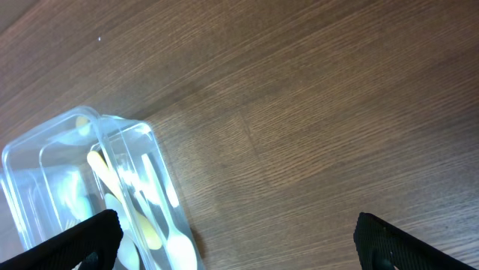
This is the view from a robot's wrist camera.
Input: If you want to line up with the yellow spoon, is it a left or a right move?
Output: Left.
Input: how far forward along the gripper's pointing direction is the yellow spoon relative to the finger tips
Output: 0.205 m.
